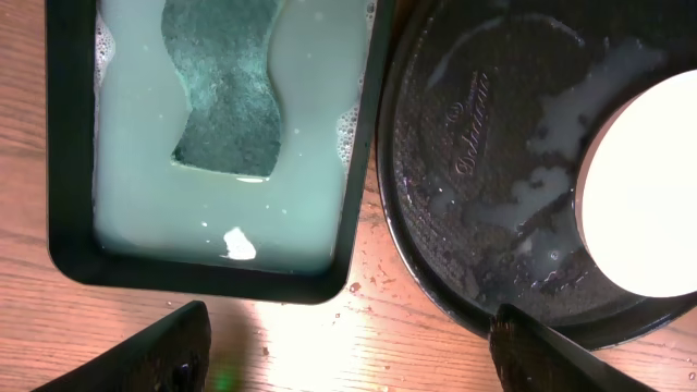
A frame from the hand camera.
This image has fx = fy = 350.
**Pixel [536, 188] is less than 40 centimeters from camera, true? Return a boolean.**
True

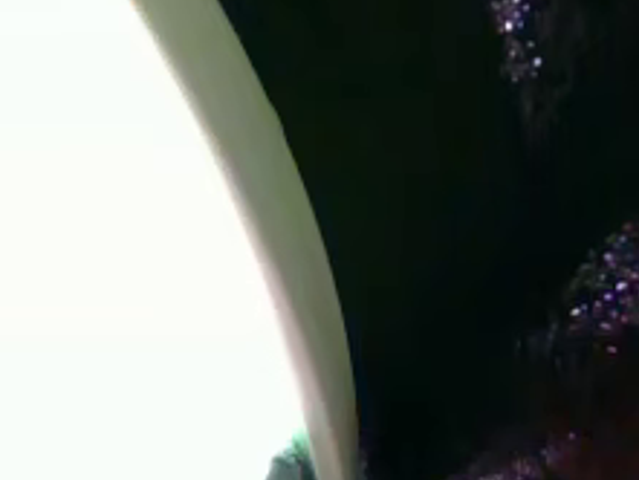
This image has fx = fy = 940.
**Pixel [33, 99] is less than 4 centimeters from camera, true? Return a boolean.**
False

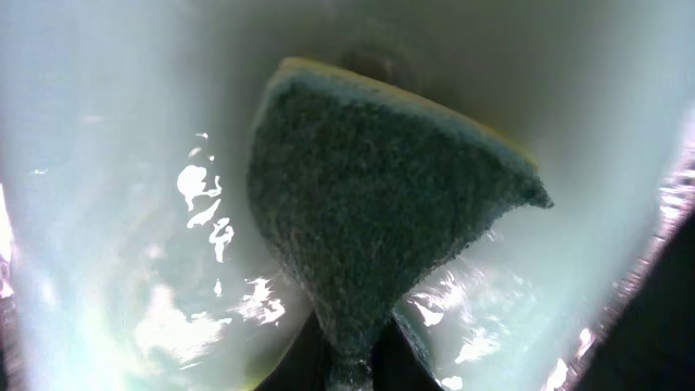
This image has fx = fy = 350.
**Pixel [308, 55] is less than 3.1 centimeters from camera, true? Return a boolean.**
False

